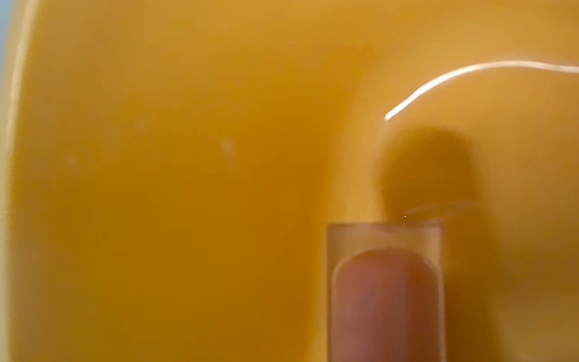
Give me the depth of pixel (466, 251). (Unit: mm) 88 mm or so.
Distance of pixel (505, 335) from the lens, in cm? 8.4 cm.
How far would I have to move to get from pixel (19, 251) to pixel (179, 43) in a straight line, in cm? Looks like 3.6 cm.
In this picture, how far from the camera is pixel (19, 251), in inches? Somewhere near 3.0 in.
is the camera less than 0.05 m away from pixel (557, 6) No
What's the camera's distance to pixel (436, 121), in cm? About 8.7 cm from the camera.
